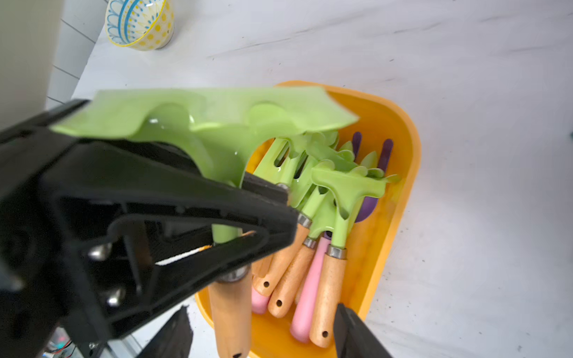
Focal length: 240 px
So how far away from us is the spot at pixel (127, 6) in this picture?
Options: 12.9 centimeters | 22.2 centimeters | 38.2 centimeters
38.2 centimeters
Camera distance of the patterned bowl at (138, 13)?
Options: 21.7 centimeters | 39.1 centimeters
39.1 centimeters
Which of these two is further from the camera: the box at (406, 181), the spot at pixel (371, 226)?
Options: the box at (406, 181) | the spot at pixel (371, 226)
the spot at pixel (371, 226)
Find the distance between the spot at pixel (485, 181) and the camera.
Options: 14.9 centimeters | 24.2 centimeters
24.2 centimeters
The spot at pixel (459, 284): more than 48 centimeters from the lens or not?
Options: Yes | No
No
